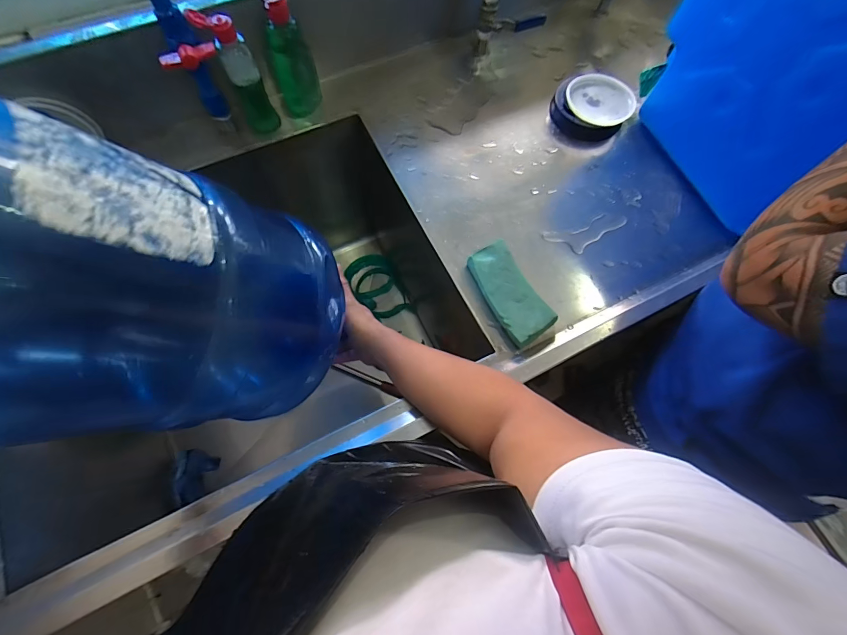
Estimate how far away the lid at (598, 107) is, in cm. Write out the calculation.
Edges: (549, 107), (637, 107)
Real size ≈ 14.4 cm
Size in pixels = 637 - 549 = 88 px
Focal length ≈ 380 px
Depth = focal length × real size / size in pixels = 380 × 14.4 / 88 = 62.2 cm
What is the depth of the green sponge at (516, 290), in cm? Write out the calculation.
Edges: (477, 251), (540, 336)
Real size ≈ 14.7 cm
Size in pixels = √((540 - 477)² + (336 - 251)²) = 106 px
Depth = focal length × real size / size in pixels = 380 × 14.7 / 106 = 52.7 cm
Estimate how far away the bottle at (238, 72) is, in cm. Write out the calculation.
Edges: (195, 11), (268, 134)
Real size ≈ 20.6 cm
Size in pixels = √((268 - 195)² + (134 - 11)²) = 143 px
Depth = focal length × real size / size in pixels = 380 × 20.6 / 143 = 54.7 cm
